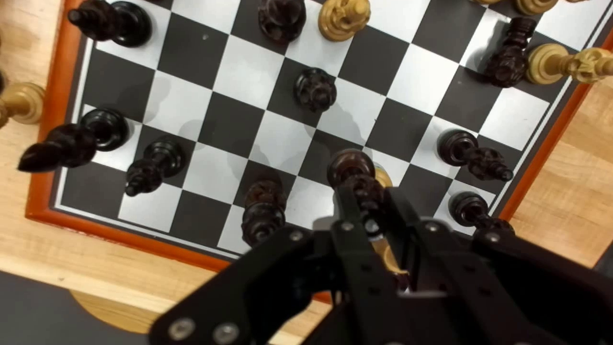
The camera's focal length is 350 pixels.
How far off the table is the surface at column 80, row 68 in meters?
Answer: 0.02 m.
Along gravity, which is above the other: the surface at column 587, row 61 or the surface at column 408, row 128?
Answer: The surface at column 587, row 61.
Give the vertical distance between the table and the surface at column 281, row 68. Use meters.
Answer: 0.02 m.
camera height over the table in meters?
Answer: 0.27 m.
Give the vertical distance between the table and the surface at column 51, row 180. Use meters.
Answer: 0.02 m.
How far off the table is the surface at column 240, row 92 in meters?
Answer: 0.02 m.
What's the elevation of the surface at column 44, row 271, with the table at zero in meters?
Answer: 0.00 m.
